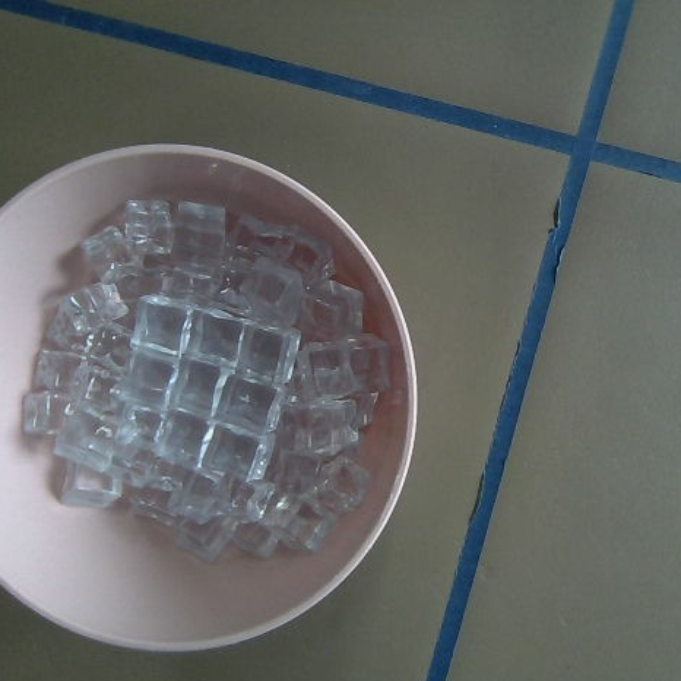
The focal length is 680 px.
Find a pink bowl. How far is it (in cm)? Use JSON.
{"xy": [103, 573], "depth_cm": 30.5}
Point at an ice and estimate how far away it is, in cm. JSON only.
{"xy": [86, 488], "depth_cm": 31.9}
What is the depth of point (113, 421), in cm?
31.5
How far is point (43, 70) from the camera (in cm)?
36.3
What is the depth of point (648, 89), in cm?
35.0
